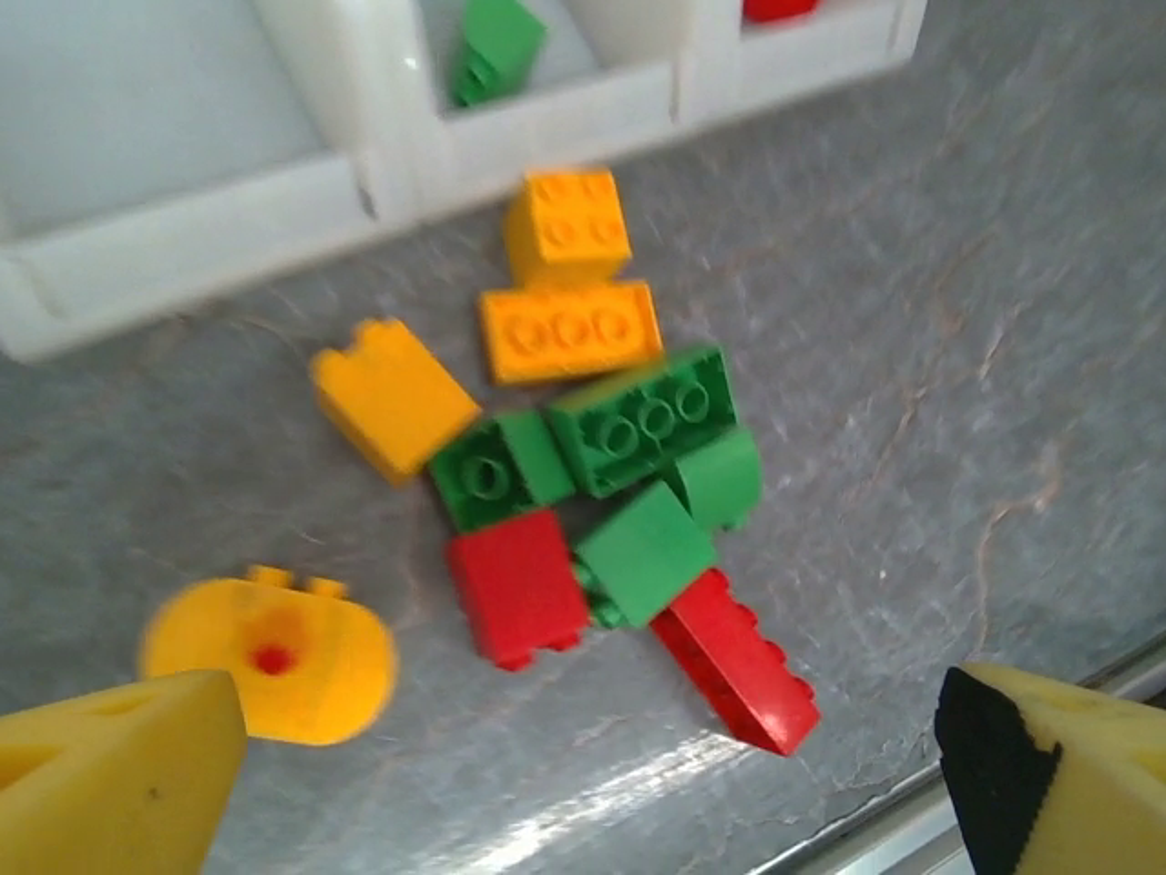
Does nudging the small orange-yellow rectangular plastic brick @ 387,392 toward the left edge of the picture mean closing in on the green brick @ 633,420 sideways? -> no
If a tape measure were stretched from the green brick @ 633,420 to the small orange-yellow rectangular plastic brick @ 387,392, which way would it unroll in the image, right or left? -> left
